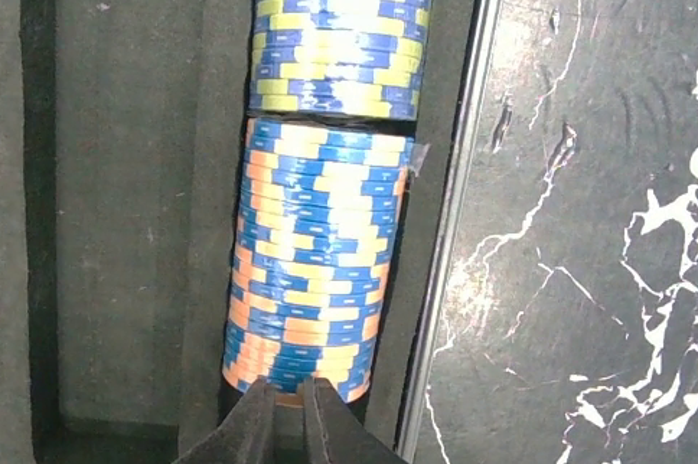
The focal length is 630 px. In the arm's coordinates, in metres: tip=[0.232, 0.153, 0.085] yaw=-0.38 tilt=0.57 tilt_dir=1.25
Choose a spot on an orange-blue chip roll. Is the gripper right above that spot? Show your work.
Orange-blue chip roll: pixel (312, 260)
Going straight down, the gripper lands at: (289, 384)
Error right in the image ≈ 0.005 m
Error up in the image ≈ 0.031 m
Image right, in the arm's axes = (cos(yaw), sin(yaw)) = (cos(-0.38), sin(-0.38)) = (0.929, -0.371)
Image up, in the arm's axes = (-sin(yaw), cos(yaw)) = (0.371, 0.929)
Move = error right * image right + error up * image up = 0.005 * (0.929, -0.371) + 0.031 * (0.371, 0.929) = (0.016, 0.027) m
New position = tip + move = (0.232, 0.153) + (0.016, 0.027) = (0.248, 0.180) m
Distance to move = sqrt(0.016^2 + 0.027^2) = 0.031 m
Lined up (within 0.02 m)? 0.031 >= 0.02, so no
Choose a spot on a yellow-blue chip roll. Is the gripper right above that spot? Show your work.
Yellow-blue chip roll: pixel (341, 23)
Going straight down, the gripper lands at: (289, 384)
Error right in the image ≈ 0.010 m
Error up in the image ≈ 0.079 m
Image right, in the arm's axes = (cos(yaw), sin(yaw)) = (cos(-0.38), sin(-0.38)) = (0.929, -0.371)
Image up, in the arm's axes = (-sin(yaw), cos(yaw)) = (0.371, 0.929)
Move = error right * image right + error up * image up = 0.010 * (0.929, -0.371) + 0.079 * (0.371, 0.929) = (0.039, 0.070) m
New position = tip + move = (0.232, 0.153) + (0.039, 0.070) = (0.271, 0.223) m
Distance to move = sqrt(0.039^2 + 0.070^2) = 0.080 m
Lined up (within 0.02 m)? 0.080 >= 0.02, so no
